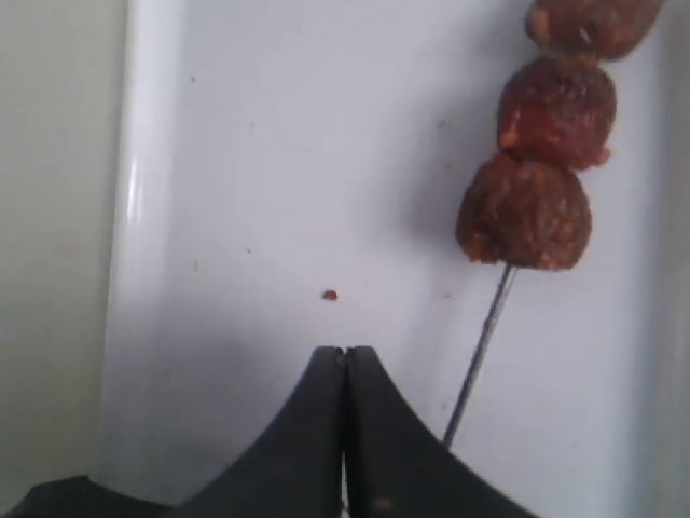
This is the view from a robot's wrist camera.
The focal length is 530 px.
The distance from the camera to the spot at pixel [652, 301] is one hundred twenty-nine millimetres.
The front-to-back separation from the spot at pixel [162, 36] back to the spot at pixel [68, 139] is thirty-five millimetres.
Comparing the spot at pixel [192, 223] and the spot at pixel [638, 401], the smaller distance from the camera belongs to the spot at pixel [638, 401].
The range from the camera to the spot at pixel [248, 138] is one hundred ninety-two millimetres.
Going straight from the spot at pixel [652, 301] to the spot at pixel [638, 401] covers twenty-five millimetres.
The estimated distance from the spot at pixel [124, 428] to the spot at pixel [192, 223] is eighty-seven millimetres.
